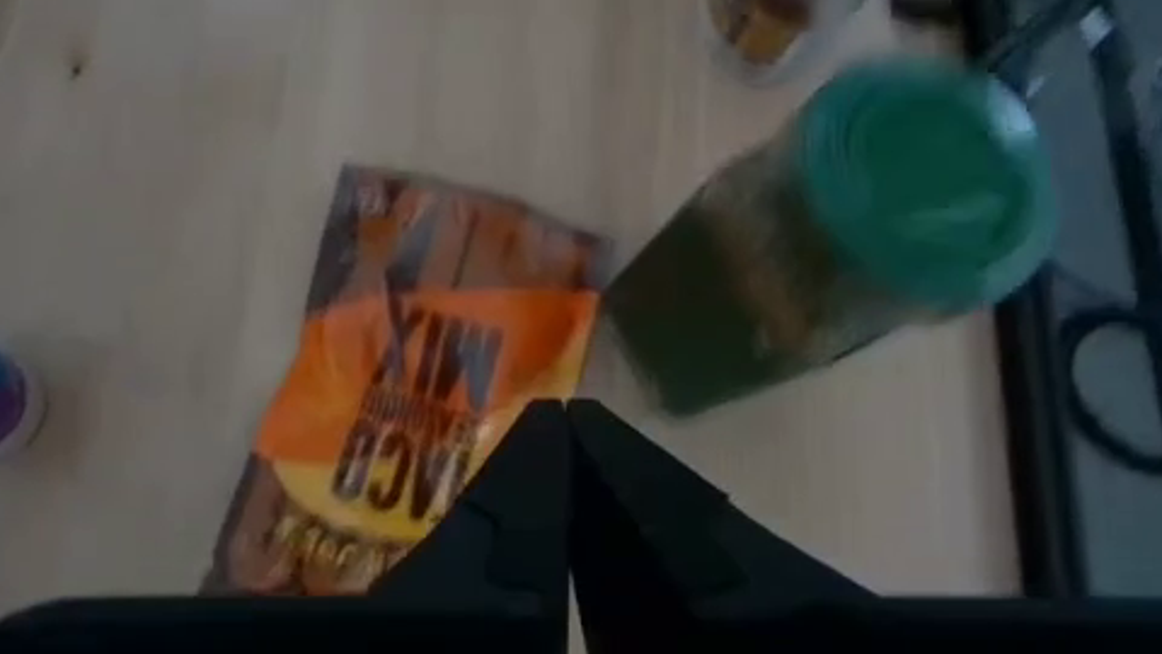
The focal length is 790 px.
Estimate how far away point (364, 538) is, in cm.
18.6
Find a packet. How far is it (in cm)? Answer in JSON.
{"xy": [453, 279], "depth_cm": 20.8}
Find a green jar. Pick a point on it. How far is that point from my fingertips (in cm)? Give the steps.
Where the fingertips would meet: at (569, 432), depth ~ 10.9 cm
Green jar: at (867, 226), depth ~ 15.1 cm
Ahead = object depth - fingertip depth = 15.1 - 10.9 = 4.2 cm
Right of the fingertips ~ 6.2 cm
Down from the fingertips ~ -3.2 cm
Total distance = sqrt(ahead**2 + right**2 + down**2) = sqrt(4.2**2 + 6.2**2 + (-3.2)**2) = 8.1 cm
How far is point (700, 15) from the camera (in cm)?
25.8
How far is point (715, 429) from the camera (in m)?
0.369
